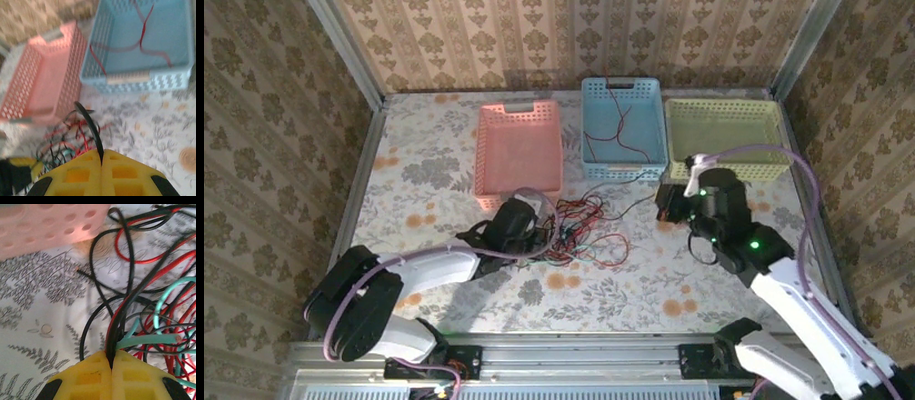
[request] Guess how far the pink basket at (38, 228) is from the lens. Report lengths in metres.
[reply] 0.110 m
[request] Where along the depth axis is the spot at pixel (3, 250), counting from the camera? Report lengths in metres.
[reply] 0.120 m
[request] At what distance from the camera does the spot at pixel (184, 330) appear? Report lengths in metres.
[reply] 0.136 m
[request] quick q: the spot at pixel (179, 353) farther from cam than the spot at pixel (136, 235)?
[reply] No
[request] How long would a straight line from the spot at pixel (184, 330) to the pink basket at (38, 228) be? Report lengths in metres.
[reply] 0.142 m
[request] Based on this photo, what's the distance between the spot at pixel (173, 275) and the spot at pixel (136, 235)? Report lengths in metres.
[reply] 0.056 m
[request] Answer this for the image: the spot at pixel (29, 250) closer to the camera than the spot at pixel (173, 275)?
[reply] Yes
